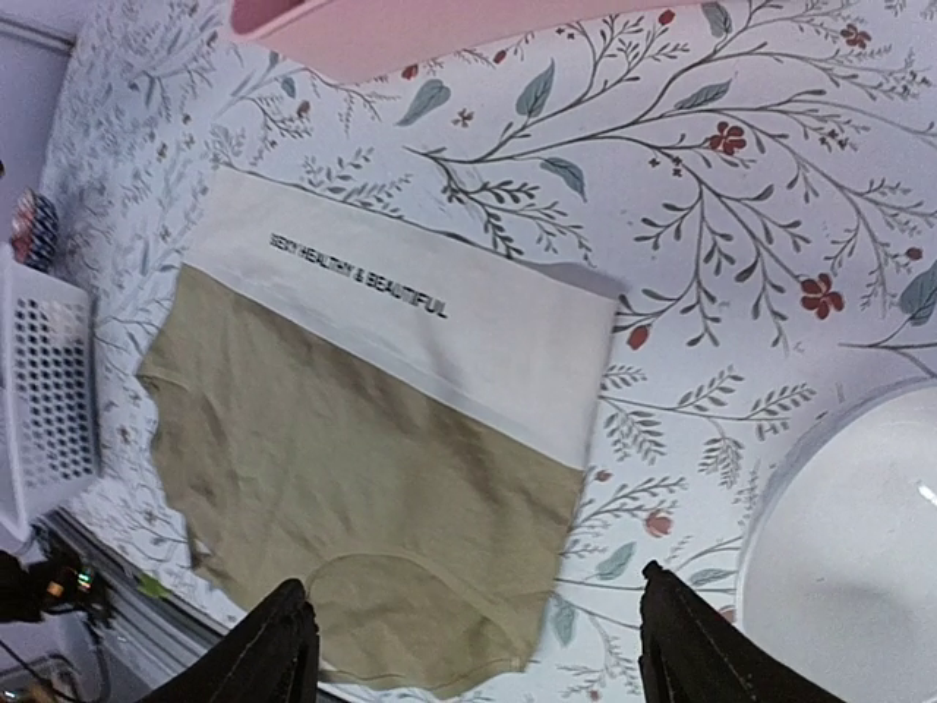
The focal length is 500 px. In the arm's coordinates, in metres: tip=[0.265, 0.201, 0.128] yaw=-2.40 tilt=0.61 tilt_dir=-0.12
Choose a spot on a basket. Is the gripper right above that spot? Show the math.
Basket: pixel (47, 416)
Spot straight below the gripper: (595, 469)
Offset right in the image: about -0.440 m
Offset up in the image: about 0.005 m
Image right, in the arm's axes = (cos(yaw), sin(yaw)) = (cos(-2.40), sin(-2.40)) = (-0.737, -0.675)
Image up, in the arm's axes = (-sin(yaw), cos(yaw)) = (0.675, -0.737)
Move = offset right * image right + offset up * image up = -0.440 * (-0.737, -0.675) + 0.005 * (0.675, -0.737) = (0.328, 0.293) m
Goal = tip + move = (0.265, 0.201) + (0.328, 0.293) = (0.593, 0.494) m
Distance to move = sqrt(0.328^2 + 0.293^2) = 0.440 m
Lined up (within 0.02 m)? 0.440 >= 0.02, so no
